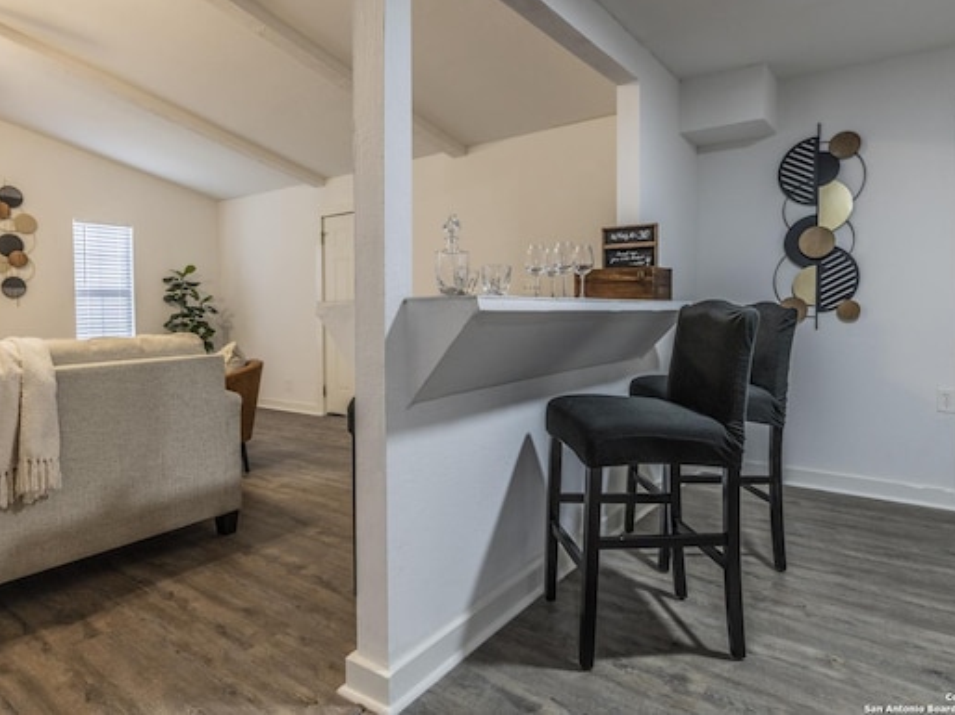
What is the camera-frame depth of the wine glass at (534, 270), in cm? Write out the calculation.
Edge pixels: (535, 244), (532, 295)
True size across the line of sight ≈ 18.7 cm
Size in pixels = √((535 − 532)² + (295 − 244)²) = 51 px
Focal length ≈ 580 px
Distance from the camera = focal length × true size / size in pixels = 580 × 18.7 / 51 = 212.7 cm
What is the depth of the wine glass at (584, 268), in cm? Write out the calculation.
Edge pixels: (583, 244), (583, 298)
True size across the line of sight ≈ 20.5 cm
Size in pixels = 298 − 244 = 54 px
Distance from the camera = focal length × true size / size in pixels = 580 × 20.5 / 54 = 220.2 cm
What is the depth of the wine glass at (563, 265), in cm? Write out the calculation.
Edge pixels: (564, 241), (562, 296)
True size across the line of sight ≈ 20.6 cm
Size in pixels = √((564 − 562)² + (296 − 241)²) = 55 px
Distance from the camera = focal length × true size / size in pixels = 580 × 20.6 / 55 = 217.2 cm
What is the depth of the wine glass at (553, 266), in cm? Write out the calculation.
Edge pixels: (552, 243), (554, 297)
True size across the line of sight ≈ 19.6 cm
Size in pixels = √((554 − 552)² + (297 − 243)²) = 54 px
Distance from the camera = focal length × true size / size in pixels = 580 × 19.6 / 54 = 210.5 cm
